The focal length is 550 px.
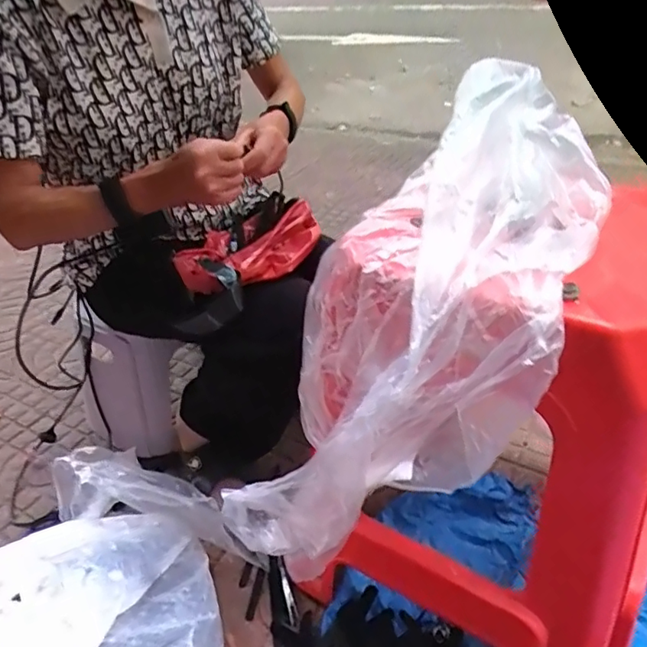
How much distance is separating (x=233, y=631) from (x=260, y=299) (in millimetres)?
441

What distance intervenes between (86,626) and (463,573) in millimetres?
389

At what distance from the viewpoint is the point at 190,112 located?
823 millimetres

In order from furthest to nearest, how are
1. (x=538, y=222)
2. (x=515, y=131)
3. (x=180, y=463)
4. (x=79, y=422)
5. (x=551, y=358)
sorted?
(x=79, y=422) > (x=180, y=463) > (x=515, y=131) > (x=538, y=222) > (x=551, y=358)

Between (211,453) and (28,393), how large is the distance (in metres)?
0.484

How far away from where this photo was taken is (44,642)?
1.754ft

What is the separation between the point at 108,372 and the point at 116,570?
395mm

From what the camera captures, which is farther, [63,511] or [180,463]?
[180,463]

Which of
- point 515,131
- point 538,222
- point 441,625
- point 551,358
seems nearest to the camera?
point 551,358

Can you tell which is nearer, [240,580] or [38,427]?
[240,580]

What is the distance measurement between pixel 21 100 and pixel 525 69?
0.581 metres

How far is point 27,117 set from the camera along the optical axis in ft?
2.227

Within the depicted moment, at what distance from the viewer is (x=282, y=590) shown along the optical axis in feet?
2.437

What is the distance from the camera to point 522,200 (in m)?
0.449

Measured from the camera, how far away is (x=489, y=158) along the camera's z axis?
493mm

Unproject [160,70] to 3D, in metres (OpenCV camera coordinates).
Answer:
(-0.230, -0.356, 0.773)

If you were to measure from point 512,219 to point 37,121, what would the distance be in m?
0.596

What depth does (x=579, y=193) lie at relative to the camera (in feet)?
1.566

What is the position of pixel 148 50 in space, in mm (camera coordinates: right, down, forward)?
(-245, -383, 770)

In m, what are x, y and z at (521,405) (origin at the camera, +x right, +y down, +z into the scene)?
(0.151, 0.063, 0.419)

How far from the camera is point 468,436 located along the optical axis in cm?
42.6

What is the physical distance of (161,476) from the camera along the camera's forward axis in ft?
2.607
